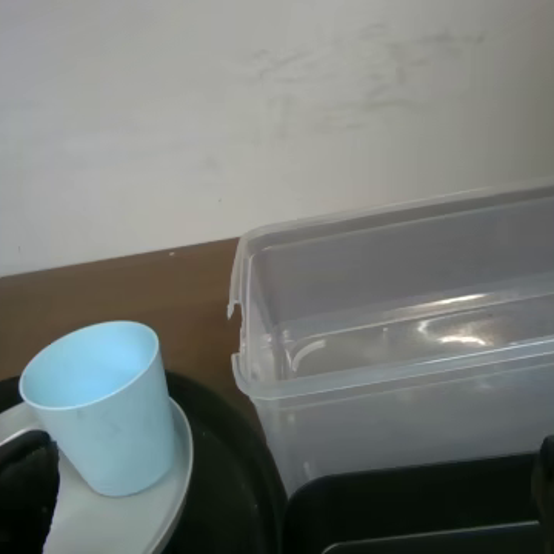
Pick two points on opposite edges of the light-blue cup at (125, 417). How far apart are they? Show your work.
Actual size ~ 10.3 cm
Opposite edges: (67, 336), (165, 472)
Apparent size = sqrt((165 - 67)**2 + (472 - 336)**2) = 168 px
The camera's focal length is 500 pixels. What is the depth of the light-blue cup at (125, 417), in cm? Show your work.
Distance from the camera = focal length * actual size / apparent size = 500 * 10.3 / 168 = 30.7 cm
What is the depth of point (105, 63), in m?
0.528
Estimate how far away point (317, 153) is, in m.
0.584
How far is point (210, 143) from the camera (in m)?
0.574
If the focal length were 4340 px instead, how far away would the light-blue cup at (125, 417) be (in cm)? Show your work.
Distance from the camera = focal length * actual size / apparent size = 4340 * 10.3 / 168 = 266.1 cm
